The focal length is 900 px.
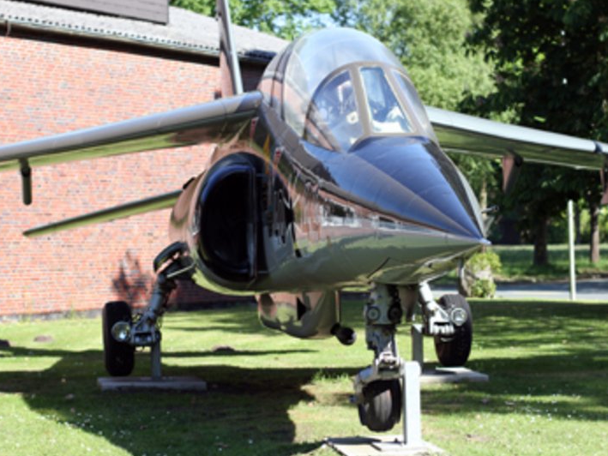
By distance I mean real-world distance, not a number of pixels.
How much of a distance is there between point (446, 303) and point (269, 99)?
12.3ft

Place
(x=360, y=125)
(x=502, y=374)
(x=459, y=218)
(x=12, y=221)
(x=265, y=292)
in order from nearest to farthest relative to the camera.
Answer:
(x=459, y=218) < (x=360, y=125) < (x=265, y=292) < (x=502, y=374) < (x=12, y=221)

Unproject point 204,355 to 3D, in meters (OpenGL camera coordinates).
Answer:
(-1.55, -1.99, -14.03)

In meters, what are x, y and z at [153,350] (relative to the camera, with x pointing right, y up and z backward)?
(-1.77, -1.45, -10.64)

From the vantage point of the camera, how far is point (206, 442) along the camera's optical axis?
7289mm

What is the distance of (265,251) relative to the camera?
7820mm

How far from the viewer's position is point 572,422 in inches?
301

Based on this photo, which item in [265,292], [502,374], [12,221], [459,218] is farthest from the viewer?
[12,221]

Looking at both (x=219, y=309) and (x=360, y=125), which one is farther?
(x=219, y=309)

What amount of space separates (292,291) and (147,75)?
16.4 meters

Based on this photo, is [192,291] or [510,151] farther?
[192,291]

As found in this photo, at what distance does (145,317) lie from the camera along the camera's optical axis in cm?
1049

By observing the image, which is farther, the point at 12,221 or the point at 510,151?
the point at 12,221

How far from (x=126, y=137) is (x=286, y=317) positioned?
2684 millimetres

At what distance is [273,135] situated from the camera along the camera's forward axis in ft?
25.1

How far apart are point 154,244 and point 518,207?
9.29m

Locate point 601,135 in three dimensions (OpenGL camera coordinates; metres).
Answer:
(5.32, 1.65, -15.95)

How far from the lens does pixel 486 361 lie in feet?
39.3

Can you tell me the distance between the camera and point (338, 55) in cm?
695

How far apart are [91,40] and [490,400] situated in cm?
1627

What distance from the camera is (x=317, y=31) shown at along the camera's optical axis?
764 centimetres

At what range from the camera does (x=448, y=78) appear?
39.4m

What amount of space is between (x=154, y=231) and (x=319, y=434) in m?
16.4
